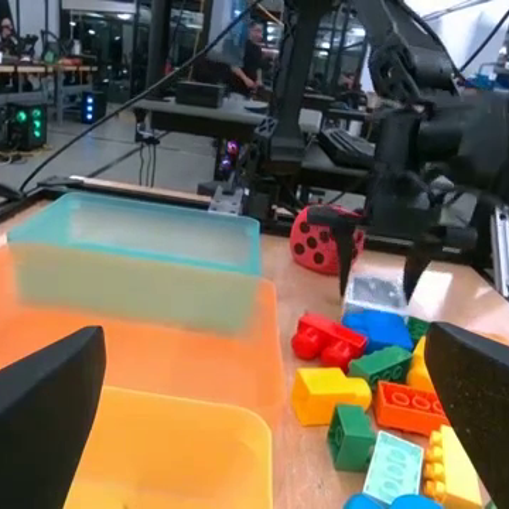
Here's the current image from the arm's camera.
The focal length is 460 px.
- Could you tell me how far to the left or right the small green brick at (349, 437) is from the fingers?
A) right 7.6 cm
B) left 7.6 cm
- A
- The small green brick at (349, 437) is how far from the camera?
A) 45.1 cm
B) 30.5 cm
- B
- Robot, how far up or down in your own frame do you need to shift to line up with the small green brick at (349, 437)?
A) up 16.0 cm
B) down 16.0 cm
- B
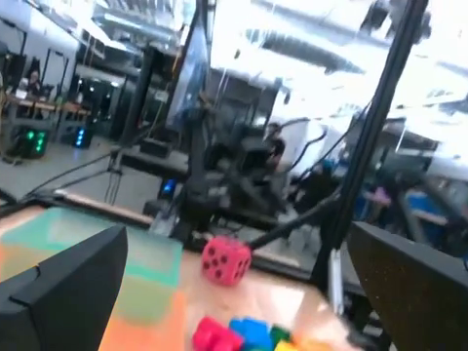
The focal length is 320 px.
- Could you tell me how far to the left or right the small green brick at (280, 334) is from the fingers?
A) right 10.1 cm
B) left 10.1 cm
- A
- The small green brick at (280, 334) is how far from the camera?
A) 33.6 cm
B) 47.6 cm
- B
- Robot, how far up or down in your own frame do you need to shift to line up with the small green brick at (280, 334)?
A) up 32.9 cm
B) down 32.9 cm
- B
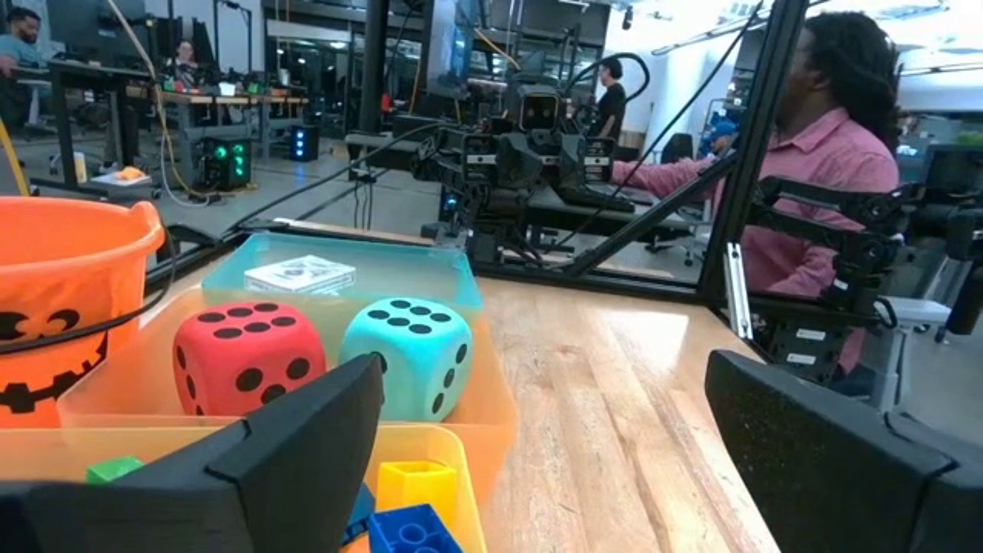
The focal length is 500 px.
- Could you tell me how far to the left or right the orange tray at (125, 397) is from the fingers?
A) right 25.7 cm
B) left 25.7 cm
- B
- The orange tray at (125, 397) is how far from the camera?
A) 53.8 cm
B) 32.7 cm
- B
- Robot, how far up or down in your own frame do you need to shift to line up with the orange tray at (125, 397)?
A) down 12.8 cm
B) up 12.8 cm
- A
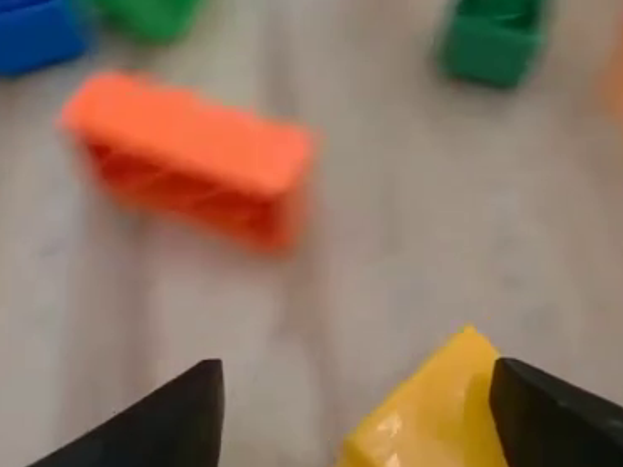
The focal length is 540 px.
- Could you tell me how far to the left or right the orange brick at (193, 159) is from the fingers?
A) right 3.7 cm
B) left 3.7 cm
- B
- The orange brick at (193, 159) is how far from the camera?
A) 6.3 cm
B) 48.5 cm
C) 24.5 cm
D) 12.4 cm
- D
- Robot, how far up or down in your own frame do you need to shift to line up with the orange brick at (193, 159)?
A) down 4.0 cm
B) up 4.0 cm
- B
